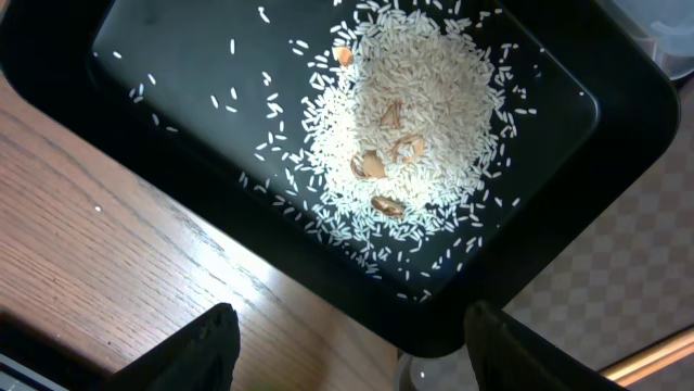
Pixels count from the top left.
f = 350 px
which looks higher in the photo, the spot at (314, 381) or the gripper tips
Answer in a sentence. In the photo, the gripper tips appear higher than the spot at (314, 381).
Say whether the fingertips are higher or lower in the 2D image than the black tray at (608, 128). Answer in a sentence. In the 2D image, the fingertips appear lower than the black tray at (608, 128).
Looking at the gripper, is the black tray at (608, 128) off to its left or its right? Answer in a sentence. To line up with the black tray at (608, 128), the gripper must shift right.
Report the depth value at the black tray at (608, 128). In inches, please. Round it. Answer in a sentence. The depth of the black tray at (608, 128) is 8 inches.
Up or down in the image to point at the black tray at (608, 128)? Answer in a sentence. In the wrist camera image, pointing straight at the black tray at (608, 128) requires the gripper to move up.
